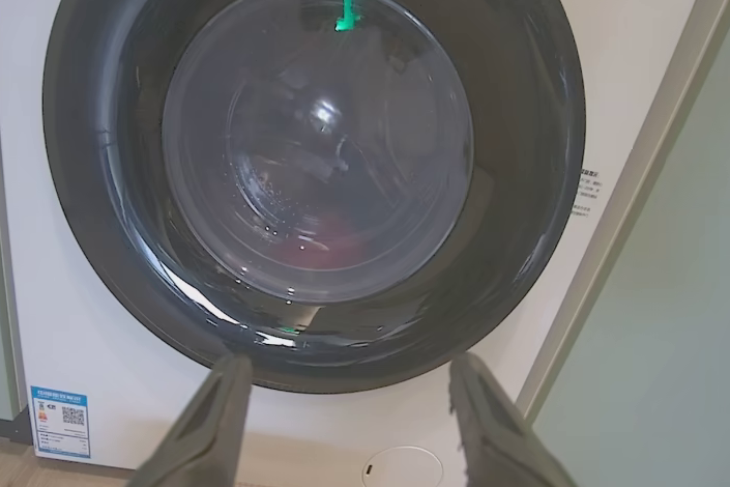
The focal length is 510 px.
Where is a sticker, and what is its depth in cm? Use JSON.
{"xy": [57, 407], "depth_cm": 63.5}
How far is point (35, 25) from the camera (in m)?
0.43
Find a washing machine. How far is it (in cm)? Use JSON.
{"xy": [319, 130], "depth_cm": 49.7}
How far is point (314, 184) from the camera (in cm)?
52.5
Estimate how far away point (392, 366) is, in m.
0.56
